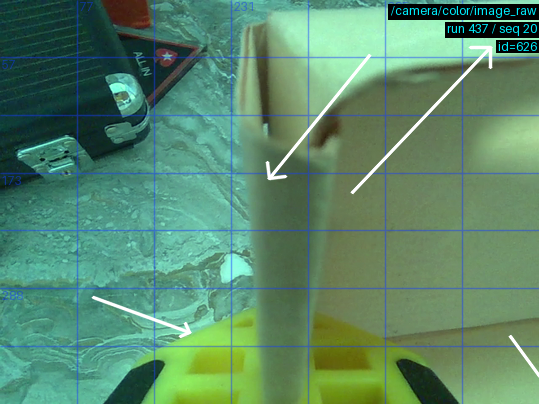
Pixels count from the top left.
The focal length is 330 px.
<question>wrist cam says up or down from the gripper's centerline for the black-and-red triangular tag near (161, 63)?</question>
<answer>up</answer>
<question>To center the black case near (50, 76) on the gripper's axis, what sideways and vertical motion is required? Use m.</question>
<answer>left: 0.107m; up: 0.059m</answer>
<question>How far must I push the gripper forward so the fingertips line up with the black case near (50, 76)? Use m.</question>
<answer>0.093m</answer>
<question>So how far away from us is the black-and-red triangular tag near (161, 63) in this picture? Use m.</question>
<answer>0.231m</answer>
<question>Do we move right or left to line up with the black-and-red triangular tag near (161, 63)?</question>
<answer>left</answer>
